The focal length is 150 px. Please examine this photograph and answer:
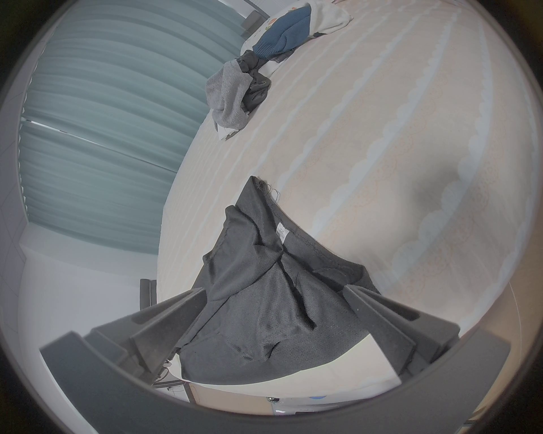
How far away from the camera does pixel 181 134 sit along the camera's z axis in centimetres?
118.5

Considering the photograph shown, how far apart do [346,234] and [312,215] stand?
0.131 ft

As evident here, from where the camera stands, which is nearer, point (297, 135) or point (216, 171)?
point (297, 135)

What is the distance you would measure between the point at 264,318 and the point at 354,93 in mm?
284

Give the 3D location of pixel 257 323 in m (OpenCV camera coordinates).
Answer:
(-0.015, 0.114, 0.137)

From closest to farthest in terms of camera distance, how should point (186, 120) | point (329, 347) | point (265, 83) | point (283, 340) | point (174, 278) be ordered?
point (329, 347) → point (283, 340) → point (265, 83) → point (174, 278) → point (186, 120)

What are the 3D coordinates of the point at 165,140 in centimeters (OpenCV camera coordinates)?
(-104.2, -76.5, 114.7)

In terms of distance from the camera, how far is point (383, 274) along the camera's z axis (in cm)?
8.9

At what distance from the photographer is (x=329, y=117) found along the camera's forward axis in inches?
6.07

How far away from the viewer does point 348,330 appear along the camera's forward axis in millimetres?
88

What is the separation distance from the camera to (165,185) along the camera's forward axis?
4.757 ft

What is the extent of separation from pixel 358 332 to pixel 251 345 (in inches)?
4.90

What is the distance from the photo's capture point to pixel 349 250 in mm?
112

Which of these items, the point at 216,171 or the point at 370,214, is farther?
the point at 216,171

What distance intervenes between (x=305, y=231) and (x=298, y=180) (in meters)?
0.061

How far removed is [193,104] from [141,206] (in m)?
1.323

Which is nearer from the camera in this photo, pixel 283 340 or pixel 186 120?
pixel 283 340

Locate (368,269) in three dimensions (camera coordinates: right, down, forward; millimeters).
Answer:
(75, 40, 98)

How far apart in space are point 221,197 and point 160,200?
176.8 centimetres

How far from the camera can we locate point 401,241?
0.085m

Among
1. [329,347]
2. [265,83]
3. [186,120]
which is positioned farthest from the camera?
[186,120]

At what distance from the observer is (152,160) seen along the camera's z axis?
120.3cm

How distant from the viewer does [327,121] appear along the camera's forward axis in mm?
155
